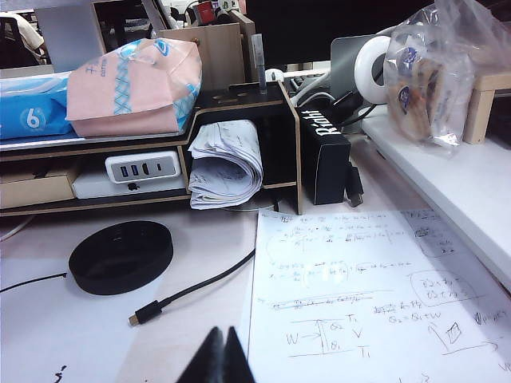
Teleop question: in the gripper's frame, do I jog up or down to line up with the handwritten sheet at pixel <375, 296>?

down

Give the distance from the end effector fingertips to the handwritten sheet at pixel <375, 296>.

about 245 millimeters

